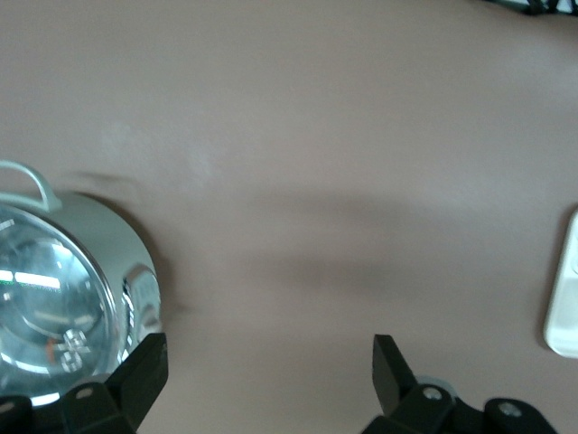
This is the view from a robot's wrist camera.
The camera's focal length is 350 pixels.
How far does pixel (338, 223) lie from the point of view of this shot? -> 47.2 cm
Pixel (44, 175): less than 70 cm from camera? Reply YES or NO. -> YES
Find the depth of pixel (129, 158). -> 44.6 cm
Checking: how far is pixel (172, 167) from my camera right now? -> 45.1 cm
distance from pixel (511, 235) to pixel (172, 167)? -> 47.3 cm
